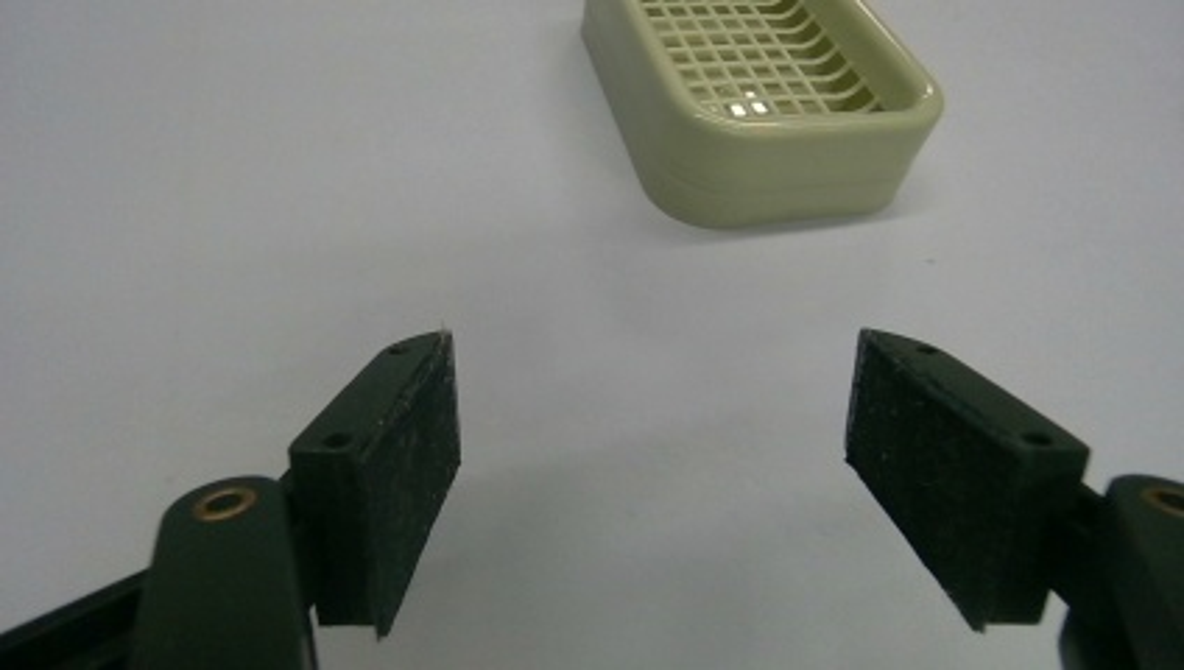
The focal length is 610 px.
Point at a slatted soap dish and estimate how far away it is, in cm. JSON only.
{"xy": [774, 101], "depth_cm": 19.1}
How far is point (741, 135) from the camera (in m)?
0.156
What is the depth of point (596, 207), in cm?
17.8
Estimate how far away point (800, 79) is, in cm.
20.0
